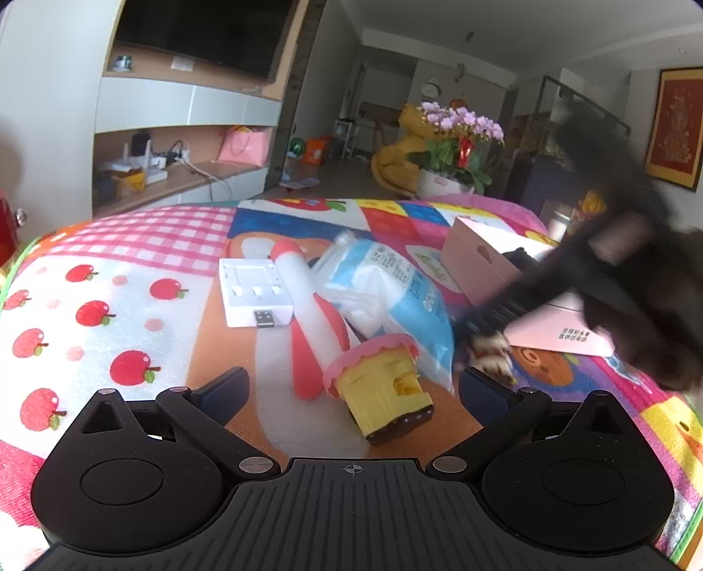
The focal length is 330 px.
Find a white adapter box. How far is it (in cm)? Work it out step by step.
Location: (255, 294)
Opposite edges: (221, 293), (287, 292)
Size in the image = √((287 - 221)² + (293 - 292)²) = 66 px
Physical size ≈ 4.9 cm
Distance = focal length × physical size / size in the image = 330 × 4.9 / 66 = 24.5 cm
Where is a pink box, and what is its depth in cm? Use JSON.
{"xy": [472, 258], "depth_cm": 35.4}
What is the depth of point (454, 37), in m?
3.677
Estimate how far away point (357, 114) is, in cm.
526.8
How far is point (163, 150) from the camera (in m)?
1.480
